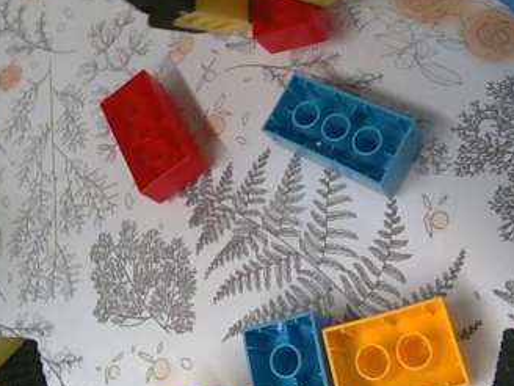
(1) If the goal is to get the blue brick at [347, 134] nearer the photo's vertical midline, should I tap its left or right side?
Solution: Right
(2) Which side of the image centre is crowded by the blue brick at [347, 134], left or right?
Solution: Right
